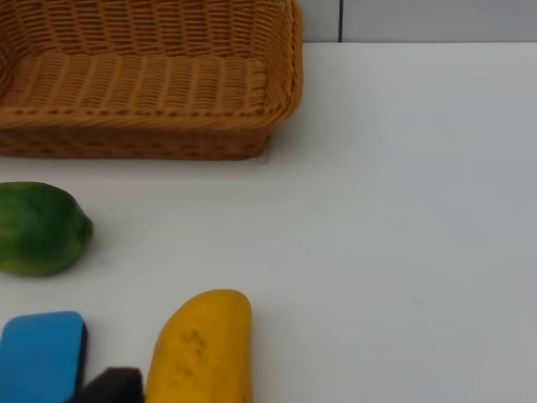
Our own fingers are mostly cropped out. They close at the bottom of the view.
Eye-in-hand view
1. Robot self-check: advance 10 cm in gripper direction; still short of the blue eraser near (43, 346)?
Yes
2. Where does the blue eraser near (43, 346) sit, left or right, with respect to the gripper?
Left
